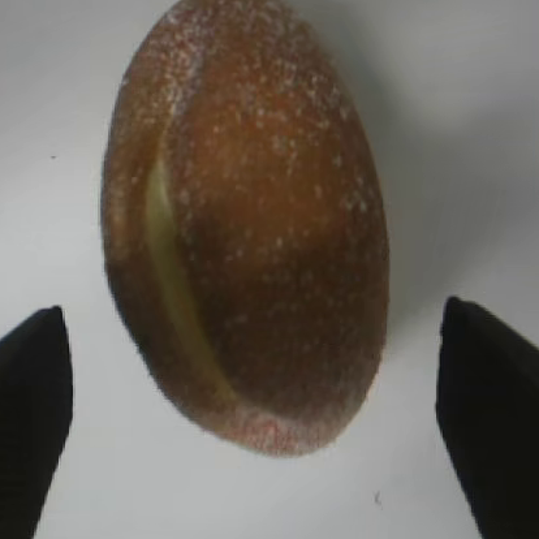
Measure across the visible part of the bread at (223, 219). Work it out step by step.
Real size ≈ 6.2 cm
Edges: (102, 225), (383, 213)
Size in the image = √((383 − 102)² + (225 − 213)²) = 281 px
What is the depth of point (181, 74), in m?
0.13
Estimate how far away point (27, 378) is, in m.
0.10
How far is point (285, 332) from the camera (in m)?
0.13
